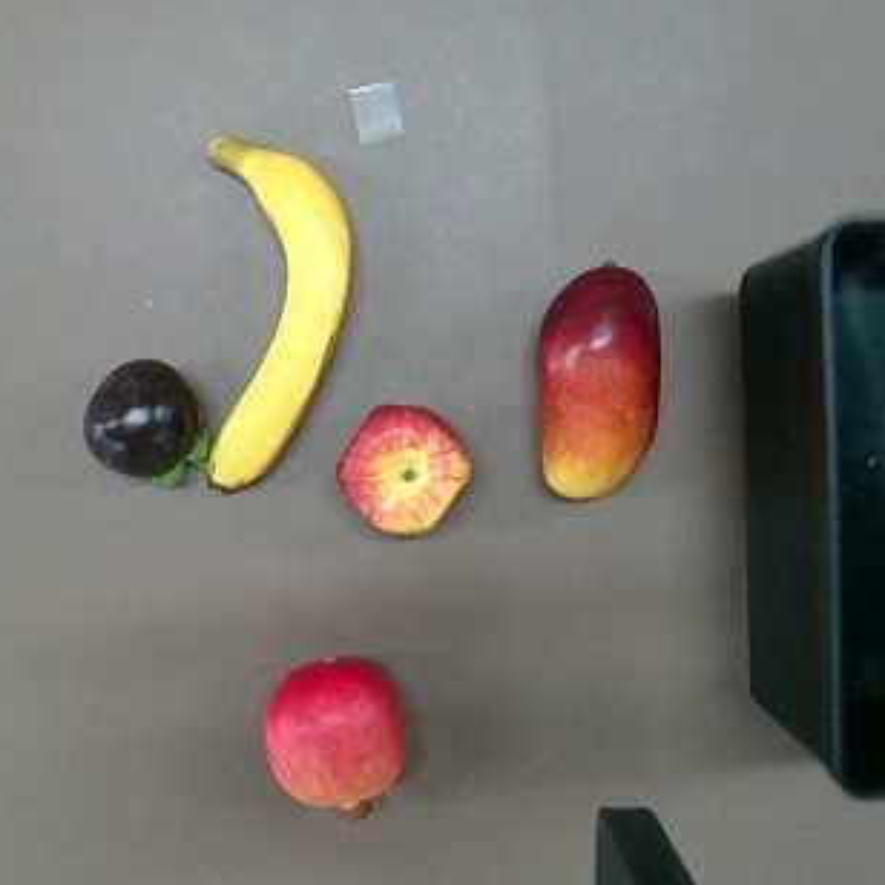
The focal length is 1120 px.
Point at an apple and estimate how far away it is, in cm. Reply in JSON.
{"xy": [403, 472], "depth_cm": 56.3}
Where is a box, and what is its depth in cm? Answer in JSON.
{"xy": [791, 492], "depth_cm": 52.3}
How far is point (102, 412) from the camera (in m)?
0.573
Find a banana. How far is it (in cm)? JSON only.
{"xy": [294, 308], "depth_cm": 58.3}
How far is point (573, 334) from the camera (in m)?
0.565
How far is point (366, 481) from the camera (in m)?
0.563
